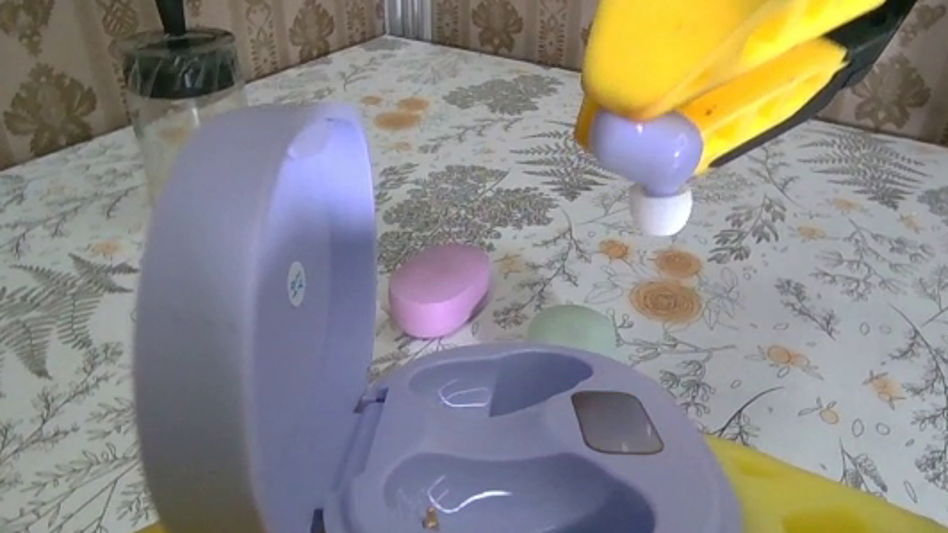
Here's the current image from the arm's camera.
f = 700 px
Input: the pink case located at [441, 289] how wide
[millimetres]
Output: about 49mm
Input: Along the viewing direction, how far away is the mint case located at [572, 328]? [millimetres]
Output: about 314mm
Input: What's the 3D distance the mint case located at [572, 328] to the lilac charging case located at [533, 510]? [millimetres]
Output: about 248mm
